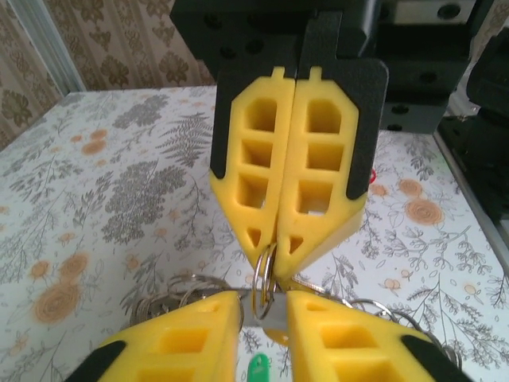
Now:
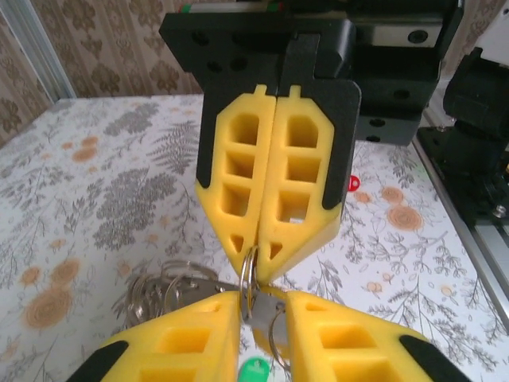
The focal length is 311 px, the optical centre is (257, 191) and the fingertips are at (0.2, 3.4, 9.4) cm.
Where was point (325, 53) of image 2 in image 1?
[348, 31]
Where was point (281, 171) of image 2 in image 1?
[301, 159]
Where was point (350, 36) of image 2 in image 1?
[375, 11]
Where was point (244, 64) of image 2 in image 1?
[260, 47]
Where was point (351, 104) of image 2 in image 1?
[377, 85]
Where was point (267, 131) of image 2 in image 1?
[286, 117]
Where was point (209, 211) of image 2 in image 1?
[224, 203]
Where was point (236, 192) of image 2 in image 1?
[252, 183]
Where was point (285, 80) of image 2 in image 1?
[304, 62]
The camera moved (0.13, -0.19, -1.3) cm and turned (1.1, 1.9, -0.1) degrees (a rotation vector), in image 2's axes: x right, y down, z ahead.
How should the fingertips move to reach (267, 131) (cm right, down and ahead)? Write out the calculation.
Match in image 1: (286, 117)
Lens distortion: too large to triangulate
Depth by eye ≈ 10.2 cm
Right of the camera = (x - centre x) × depth / focal length = (267 - 257) × 10.2 / 311 = 0.3 cm
Down from the camera = (y - centre y) × depth / focal length = (131 - 191) × 10.2 / 311 = -2.0 cm
From the fingertips = (right, down, depth) - fingertips = (0.3, -2.0, 10.2) - (0.2, 3.4, 9.4) = (0.1, -5.4, 0.8) cm
Is that point where the fingertips would close? no
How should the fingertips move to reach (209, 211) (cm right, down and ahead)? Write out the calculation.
Match in image 1: (224, 203)
Lens distortion: small
Corrected for the turn = (224, 203) rotated by (-1.1, -1.9, 0.1) degrees = (213, 209)
Parallax in x = 213 - 209 = 4 px, too small to triangulate
Depth by eye ≈ 10.9 cm
Right of the camera = (x - centre x) × depth / focal length = (209 - 257) × 10.9 / 311 = -1.7 cm
Down from the camera = (y - centre y) × depth / focal length = (211 - 191) × 10.9 / 311 = 0.7 cm
From the fingertips = (right, down, depth) - fingertips = (-1.7, 0.7, 10.9) - (0.2, 3.4, 9.4) = (-1.9, -2.7, 1.5) cm
Is that point where the fingertips would close? no
